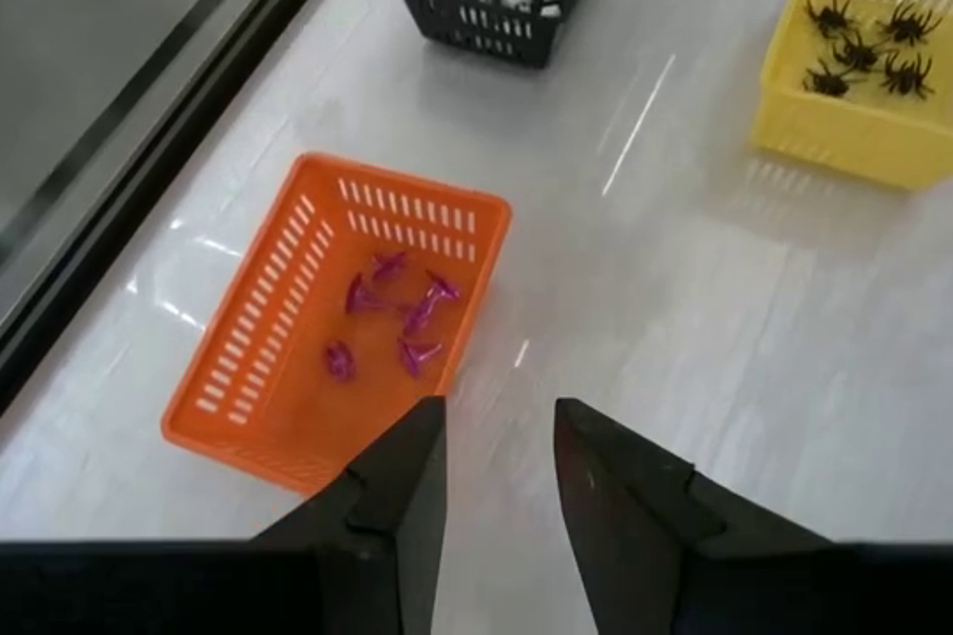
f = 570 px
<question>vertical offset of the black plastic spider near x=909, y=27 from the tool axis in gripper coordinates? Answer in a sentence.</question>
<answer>The up/down offset of the black plastic spider near x=909, y=27 from the tool axis, in the gripper's own frame, is 10.6 centimetres up.</answer>
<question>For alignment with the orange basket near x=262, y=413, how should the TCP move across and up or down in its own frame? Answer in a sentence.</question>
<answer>To line the gripper up with the orange basket near x=262, y=413 in its own frame, it should move 10.8 centimetres left and 8.9 centimetres down.</answer>
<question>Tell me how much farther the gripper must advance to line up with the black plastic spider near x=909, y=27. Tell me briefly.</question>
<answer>About 27.9 centimetres.</answer>
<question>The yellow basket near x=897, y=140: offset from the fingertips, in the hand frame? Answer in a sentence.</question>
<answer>The move is 20.3 centimetres right, 4.6 centimetres up and 18.8 centimetres forward.</answer>
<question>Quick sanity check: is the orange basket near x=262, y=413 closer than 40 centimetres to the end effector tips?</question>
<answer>Yep</answer>
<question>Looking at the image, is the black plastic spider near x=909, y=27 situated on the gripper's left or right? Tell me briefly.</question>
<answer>My answer: right.</answer>
